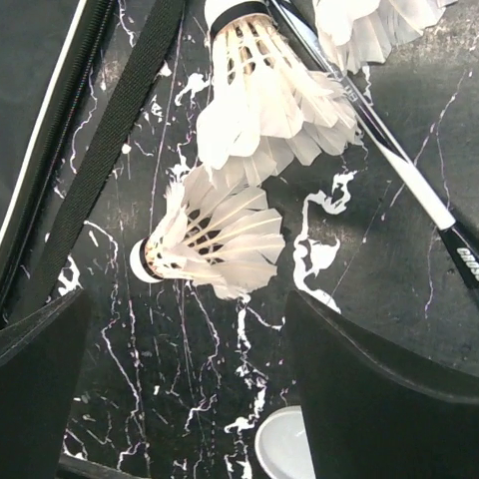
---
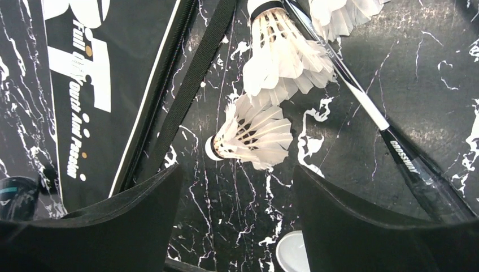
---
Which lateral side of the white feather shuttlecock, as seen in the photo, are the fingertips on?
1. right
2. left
2.

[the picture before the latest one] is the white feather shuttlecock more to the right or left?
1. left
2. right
2.

